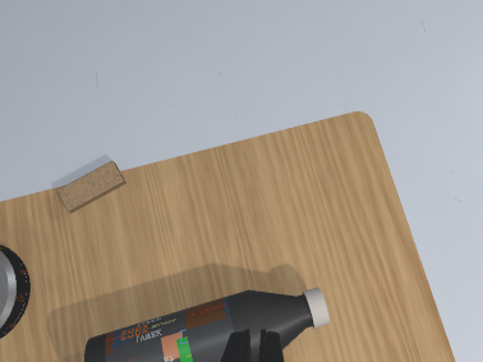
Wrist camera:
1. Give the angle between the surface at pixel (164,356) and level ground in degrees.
3°.
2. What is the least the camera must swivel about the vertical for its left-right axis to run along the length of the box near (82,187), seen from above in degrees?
30°.
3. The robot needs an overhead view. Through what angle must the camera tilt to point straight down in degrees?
12°.
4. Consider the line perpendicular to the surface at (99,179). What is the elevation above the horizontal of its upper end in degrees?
90°.
